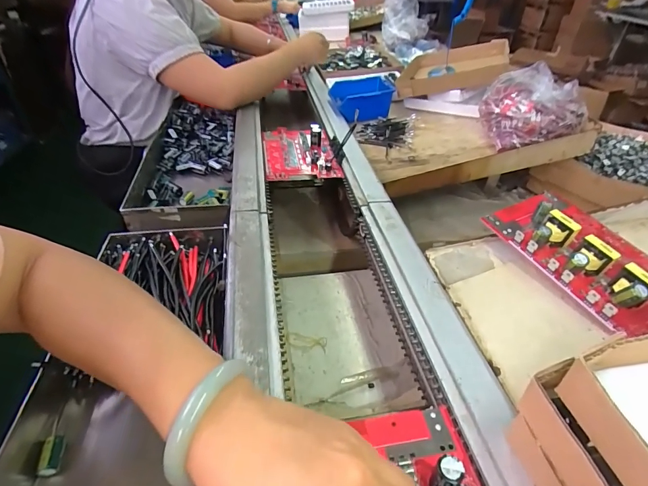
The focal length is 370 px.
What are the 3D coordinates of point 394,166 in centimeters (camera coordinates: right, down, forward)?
(13.0, -14.3, 68.6)

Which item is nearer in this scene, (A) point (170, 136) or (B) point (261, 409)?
(B) point (261, 409)

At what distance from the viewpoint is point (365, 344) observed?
481 millimetres

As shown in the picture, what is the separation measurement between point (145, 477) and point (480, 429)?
1.011ft

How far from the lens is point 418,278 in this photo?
41.4 centimetres

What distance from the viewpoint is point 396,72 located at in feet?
3.198

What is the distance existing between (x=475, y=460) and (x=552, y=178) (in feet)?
2.013

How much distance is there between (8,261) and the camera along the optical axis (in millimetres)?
255

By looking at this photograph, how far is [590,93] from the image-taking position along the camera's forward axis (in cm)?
135.1

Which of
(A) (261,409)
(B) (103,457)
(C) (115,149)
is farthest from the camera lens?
(C) (115,149)

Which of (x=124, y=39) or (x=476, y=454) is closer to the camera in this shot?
(x=476, y=454)

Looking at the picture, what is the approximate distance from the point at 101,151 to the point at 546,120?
103.3 cm

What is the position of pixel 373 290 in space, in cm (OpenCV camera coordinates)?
(7.3, 7.1, 55.0)

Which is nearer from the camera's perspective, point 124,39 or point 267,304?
point 267,304

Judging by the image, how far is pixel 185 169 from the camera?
0.705 meters

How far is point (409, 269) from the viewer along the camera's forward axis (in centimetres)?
42.9

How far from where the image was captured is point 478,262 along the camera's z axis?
436 mm

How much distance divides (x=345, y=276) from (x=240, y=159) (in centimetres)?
26.6

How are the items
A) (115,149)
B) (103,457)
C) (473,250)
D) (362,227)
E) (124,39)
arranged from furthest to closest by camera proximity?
(115,149) → (124,39) → (362,227) → (473,250) → (103,457)

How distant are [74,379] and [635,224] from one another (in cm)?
68.0

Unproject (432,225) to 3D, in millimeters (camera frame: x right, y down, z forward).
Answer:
(199, -32, 678)

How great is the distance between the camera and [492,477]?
0.264m

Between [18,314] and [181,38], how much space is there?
2.375ft
